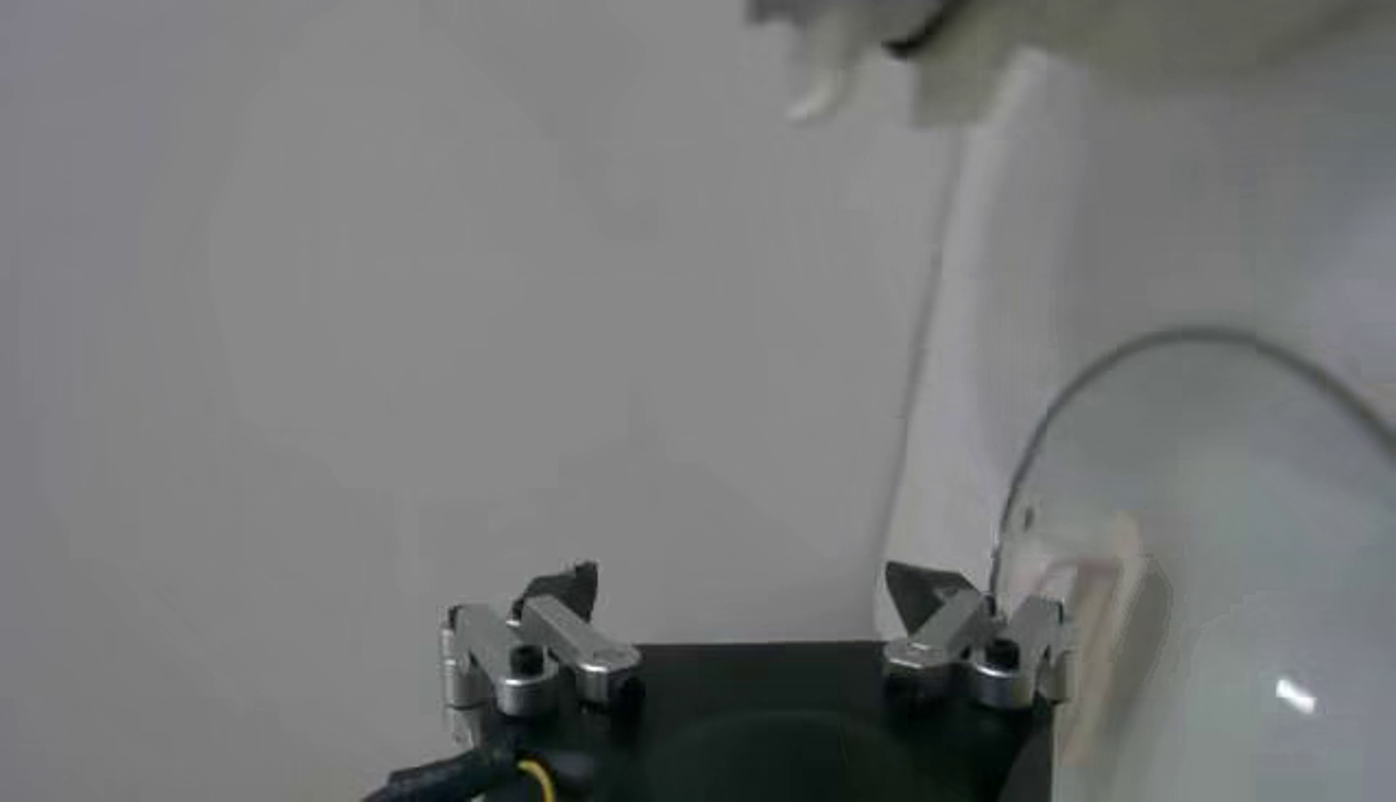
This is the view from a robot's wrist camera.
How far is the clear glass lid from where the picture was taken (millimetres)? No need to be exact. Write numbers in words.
three hundred two millimetres

